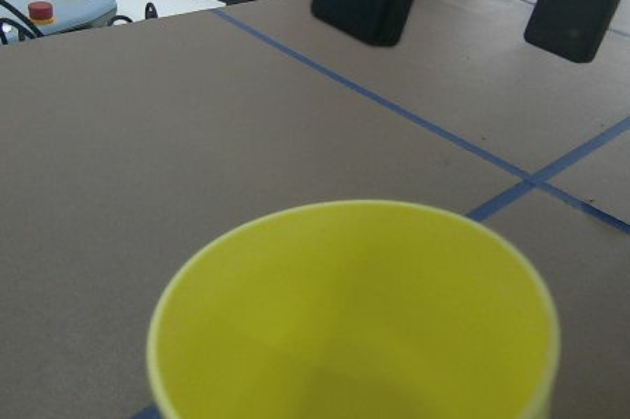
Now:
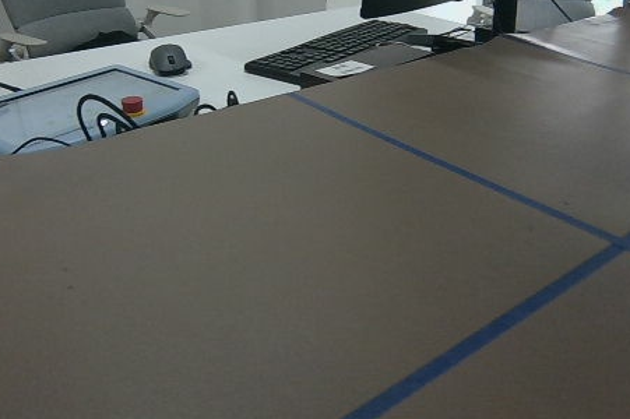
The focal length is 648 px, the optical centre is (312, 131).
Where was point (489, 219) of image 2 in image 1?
[405, 151]
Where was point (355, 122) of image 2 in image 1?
[278, 43]
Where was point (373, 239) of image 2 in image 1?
[286, 166]
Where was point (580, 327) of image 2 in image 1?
hidden
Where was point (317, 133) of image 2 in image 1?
[237, 53]
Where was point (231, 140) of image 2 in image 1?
[144, 54]
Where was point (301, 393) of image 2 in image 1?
hidden
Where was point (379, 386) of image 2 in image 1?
hidden
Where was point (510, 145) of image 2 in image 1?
[433, 77]
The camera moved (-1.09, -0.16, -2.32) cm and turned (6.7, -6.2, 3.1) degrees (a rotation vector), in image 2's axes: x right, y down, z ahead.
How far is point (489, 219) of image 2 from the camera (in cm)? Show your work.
Same point in image 1: (405, 151)
Lens distortion: small
With the camera's turn undone = (405, 151) rotated by (-6.7, 6.2, -3.1) degrees = (482, 222)
Parallax in x = 482 - 489 = -7 px, too small to triangulate
Depth ≈ 48.6 cm
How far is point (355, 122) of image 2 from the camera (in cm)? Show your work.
Same point in image 1: (278, 43)
Lens distortion: small
With the camera's turn undone = (278, 43) rotated by (-6.7, 6.2, -3.1) degrees = (346, 119)
Parallax in x = 346 - 355 = -9 px, too small to triangulate
Depth ≈ 66.2 cm
